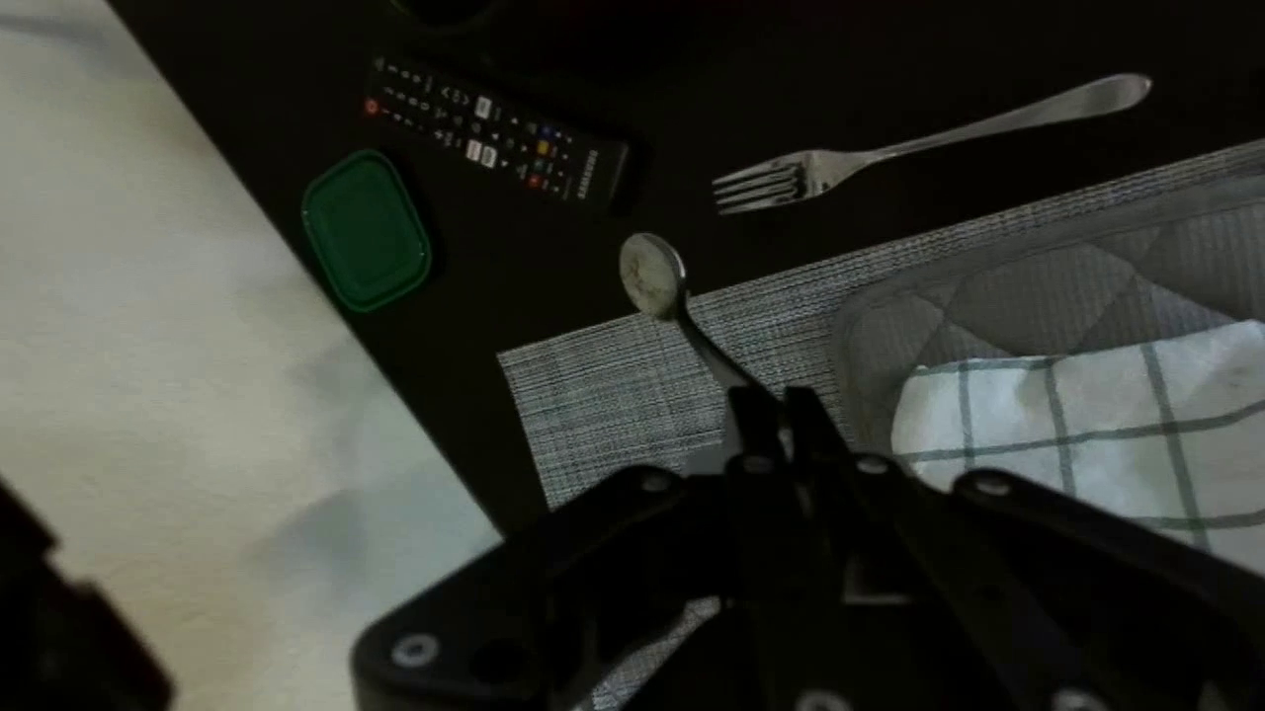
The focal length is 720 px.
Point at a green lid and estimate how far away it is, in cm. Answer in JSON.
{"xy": [368, 232], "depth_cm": 47.5}
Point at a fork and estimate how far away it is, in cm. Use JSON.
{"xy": [889, 148], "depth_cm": 33.2}
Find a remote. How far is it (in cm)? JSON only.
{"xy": [499, 133], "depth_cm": 39.6}
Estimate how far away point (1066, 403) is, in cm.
30.2
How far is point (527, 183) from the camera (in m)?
0.396
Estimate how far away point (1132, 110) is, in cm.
29.2
